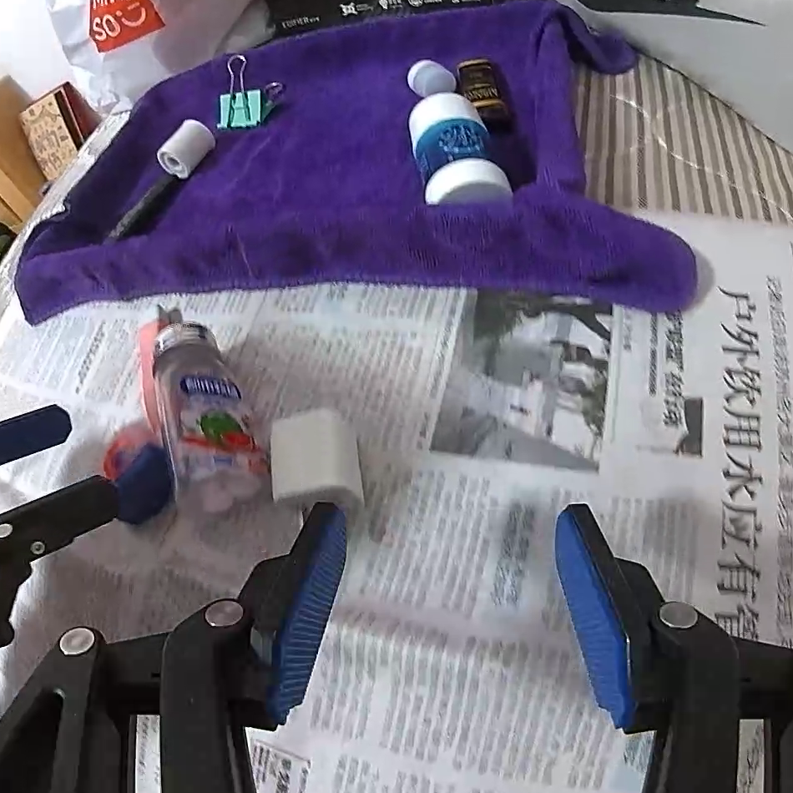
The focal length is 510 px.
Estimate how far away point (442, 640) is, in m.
0.147
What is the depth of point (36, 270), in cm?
24.8
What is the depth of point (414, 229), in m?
0.191
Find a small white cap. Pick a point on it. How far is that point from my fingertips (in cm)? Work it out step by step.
Where the fingertips would meet: pixel (455, 526), depth ≈ 12.9 cm
Small white cap: pixel (474, 180), depth ≈ 18.8 cm
Ahead = object depth - fingertip depth = 18.8 - 12.9 = 5.9 cm
Right of the fingertips ≈ 0.8 cm
Down from the fingertips ≈ -11.6 cm
Distance = √(ahead² + right² + down²) = √(5.9² + 0.8² + (-11.6)²) = 13.0 cm
